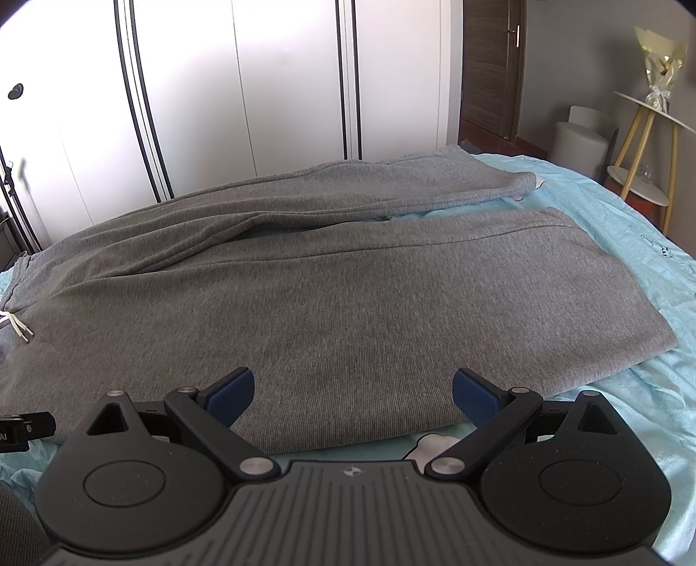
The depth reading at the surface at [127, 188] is 42.8 inches.
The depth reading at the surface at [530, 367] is 9.0 inches.
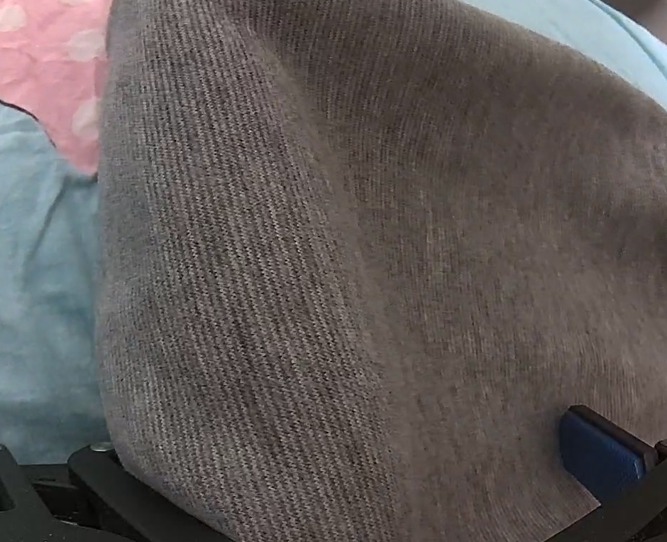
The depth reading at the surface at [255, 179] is 3.2 inches.
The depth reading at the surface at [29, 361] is 4.6 inches.
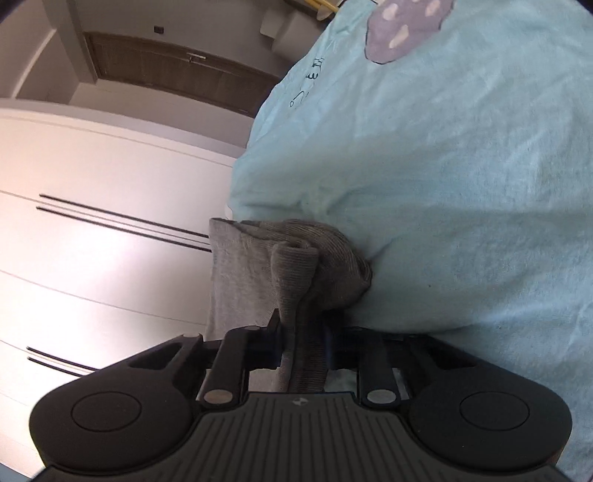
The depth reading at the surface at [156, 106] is 95.6 inches.
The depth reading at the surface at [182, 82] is 90.7 inches.
